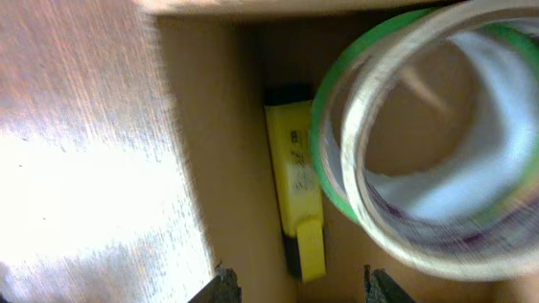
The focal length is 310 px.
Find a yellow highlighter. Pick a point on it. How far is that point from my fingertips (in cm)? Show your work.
Where the fingertips would meet: at (303, 284), depth ≈ 9.5 cm
Yellow highlighter: at (286, 99), depth ≈ 15.5 cm
Forward = object depth - fingertip depth = 15.5 - 9.5 = 6.0 cm
Right of the fingertips ≈ -0.9 cm
Down from the fingertips ≈ -7.0 cm
Total distance = sqrt(forward^2 + right^2 + down^2) = sqrt(6.0^2 + (-0.9)^2 + (-7.0)^2) = 9.3 cm
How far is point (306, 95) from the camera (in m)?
0.158
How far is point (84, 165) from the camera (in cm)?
20.3
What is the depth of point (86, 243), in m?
0.231
